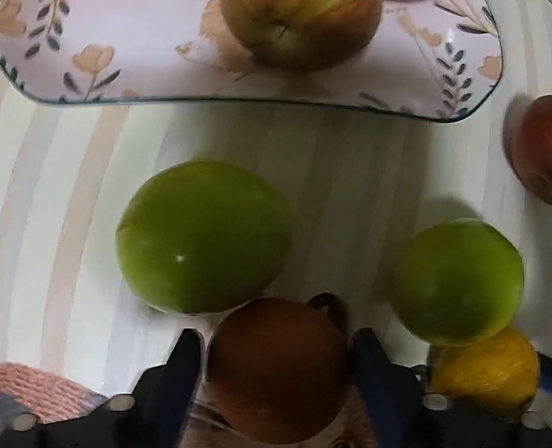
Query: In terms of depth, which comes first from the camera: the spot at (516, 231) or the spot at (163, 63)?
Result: The spot at (163, 63)
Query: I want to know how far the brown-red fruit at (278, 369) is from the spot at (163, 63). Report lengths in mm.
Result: 134 mm
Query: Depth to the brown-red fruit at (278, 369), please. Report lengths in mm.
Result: 101 mm
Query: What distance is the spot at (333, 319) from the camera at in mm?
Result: 154 mm
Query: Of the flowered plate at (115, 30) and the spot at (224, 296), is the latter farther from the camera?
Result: No
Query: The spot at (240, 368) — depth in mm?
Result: 103 mm
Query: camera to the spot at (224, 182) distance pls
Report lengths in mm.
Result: 108 mm
